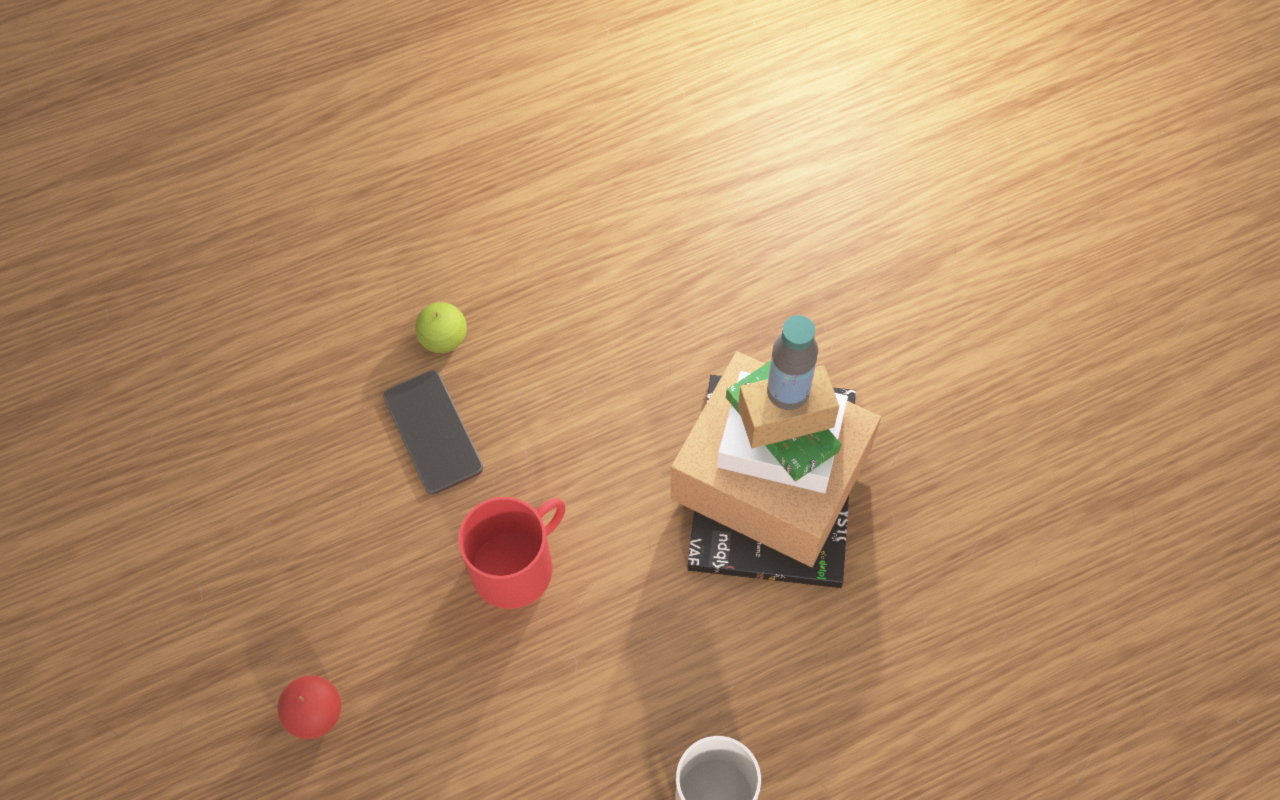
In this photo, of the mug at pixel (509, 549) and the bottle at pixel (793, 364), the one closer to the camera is the bottle.
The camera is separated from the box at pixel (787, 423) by 5ft.
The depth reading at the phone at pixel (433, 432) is 5ft.
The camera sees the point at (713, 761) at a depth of 5ft.
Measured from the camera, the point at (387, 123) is 6ft away.
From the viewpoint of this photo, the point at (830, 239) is 6ft away.
